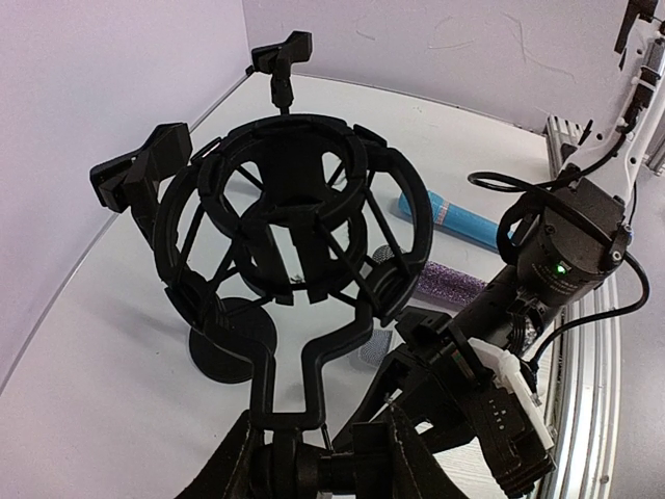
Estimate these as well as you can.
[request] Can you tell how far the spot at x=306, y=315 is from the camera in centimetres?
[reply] 43.5cm
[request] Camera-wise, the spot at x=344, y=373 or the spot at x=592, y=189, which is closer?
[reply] The spot at x=592, y=189
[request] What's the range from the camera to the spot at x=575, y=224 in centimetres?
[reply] 16.3cm
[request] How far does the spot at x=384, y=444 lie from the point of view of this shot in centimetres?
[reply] 7.8cm
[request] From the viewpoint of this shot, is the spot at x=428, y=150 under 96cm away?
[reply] Yep
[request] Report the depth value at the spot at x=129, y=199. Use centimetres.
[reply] 18.2cm
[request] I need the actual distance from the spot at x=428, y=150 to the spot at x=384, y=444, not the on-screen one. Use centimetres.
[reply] 60.3cm
